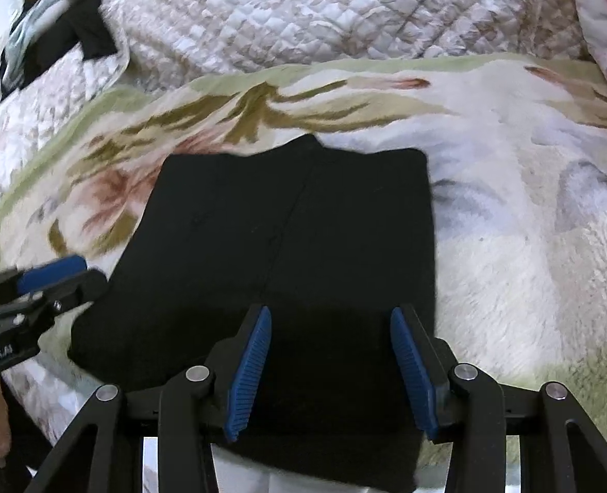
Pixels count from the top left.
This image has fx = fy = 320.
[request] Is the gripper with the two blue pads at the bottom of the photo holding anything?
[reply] No, its jaws are open and it does not appear to be gripping anything.
[request] Compute the norm of the vector from point 558,26 to the floral blanket at 562,278. Round it.
[reply] roughly 0.44 m
[request] From the spot at 290,278, how far is point 250,362? Round it.
[reply] roughly 0.07 m
[request] From the camera, how far is the spot at 290,278? Round it.
[reply] roughly 0.15 m
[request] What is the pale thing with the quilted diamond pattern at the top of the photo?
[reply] It looks like a white quilted bed cover.
[request] Would you say point 558,26 is behind point 105,284, depth-wise, from the camera's view? (yes/no)
[reply] yes
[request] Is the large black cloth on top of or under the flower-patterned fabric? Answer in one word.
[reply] On
